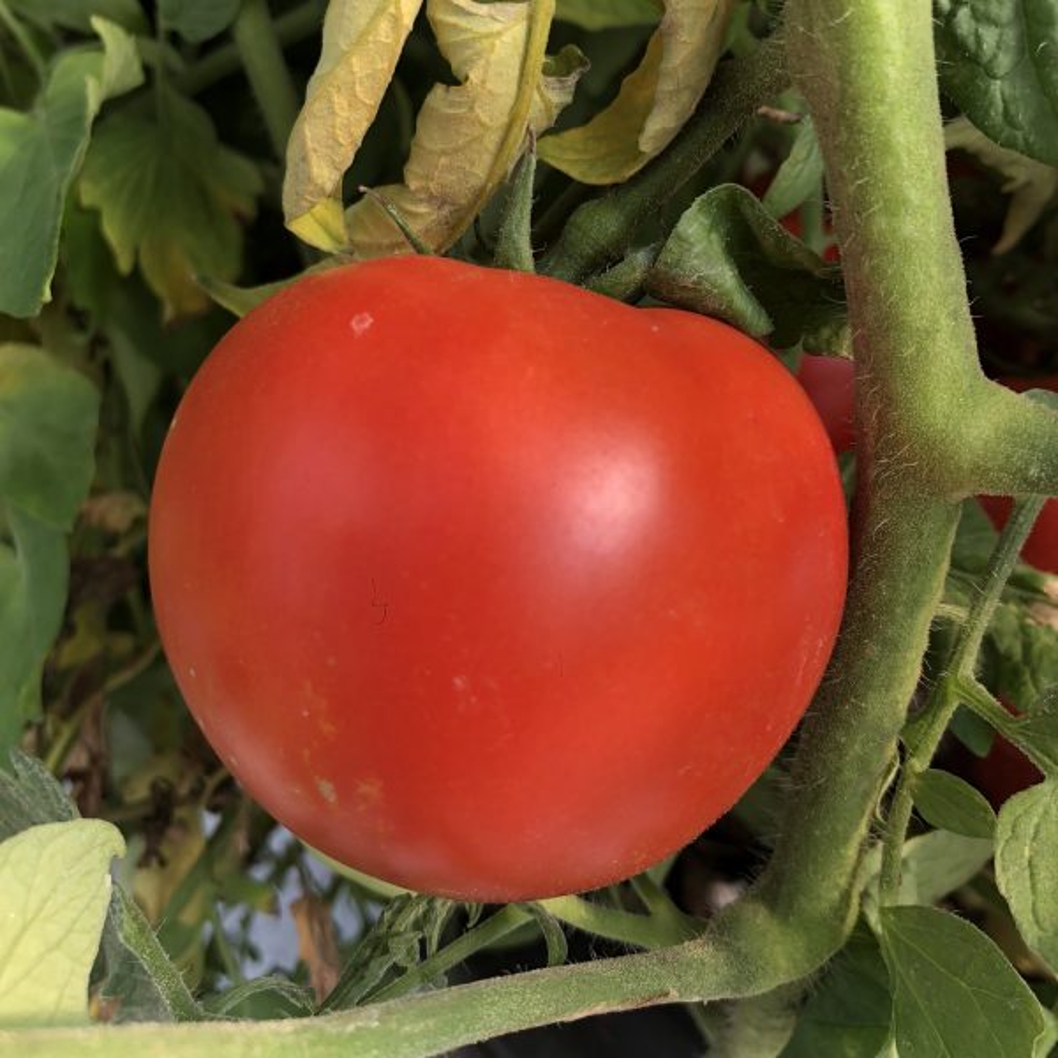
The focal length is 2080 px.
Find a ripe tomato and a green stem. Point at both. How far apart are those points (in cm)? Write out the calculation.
Ripe tomato: pixel (494, 570), depth ~ 23.2 cm
Green stem: pixel (951, 693), depth ~ 27.4 cm
Difference across the image ~ 6.2 cm
Depth difference = 27.4 - 23.2 = 4.2 cm
Straight-line distance = sqrt(difference across the image**2 + depth difference**2) = sqrt(6.2**2 + 4.2**2) = 7.5 cm
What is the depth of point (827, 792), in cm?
28.3
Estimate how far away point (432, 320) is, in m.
0.240
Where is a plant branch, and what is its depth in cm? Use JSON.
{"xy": [669, 168], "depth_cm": 28.4}
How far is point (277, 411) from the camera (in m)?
0.240
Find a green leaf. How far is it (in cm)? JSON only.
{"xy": [170, 198], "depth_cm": 35.7}
